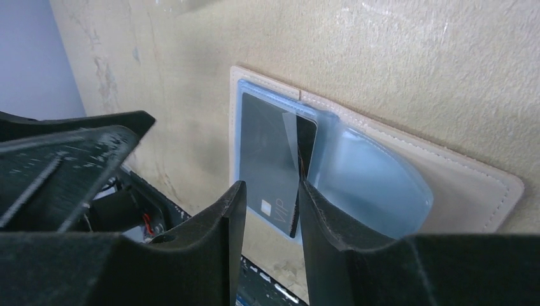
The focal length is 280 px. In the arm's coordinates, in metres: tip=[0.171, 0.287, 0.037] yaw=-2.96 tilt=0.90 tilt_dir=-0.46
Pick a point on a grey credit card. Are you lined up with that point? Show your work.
Grey credit card: at (278, 133)
Where the gripper would land if lowered vertically: (293, 175)
Offset right in the picture: about -0.011 m
Offset up in the picture: about 0.023 m
Picture right, in the arm's axes = (cos(yaw), sin(yaw)) = (cos(-2.96), sin(-2.96)) = (-0.984, -0.181)
Picture up, in the arm's axes = (-sin(yaw), cos(yaw)) = (0.181, -0.984)
Move = offset right * picture right + offset up * picture up = -0.011 * (-0.984, -0.181) + 0.023 * (0.181, -0.984) = (0.015, -0.021) m
New position = tip + move = (0.171, 0.287) + (0.015, -0.021) = (0.186, 0.266) m
Distance to move = sqrt(0.015^2 + (-0.021)^2) = 0.026 m
Lined up (within 0.02 m)? 0.026 >= 0.02, so no
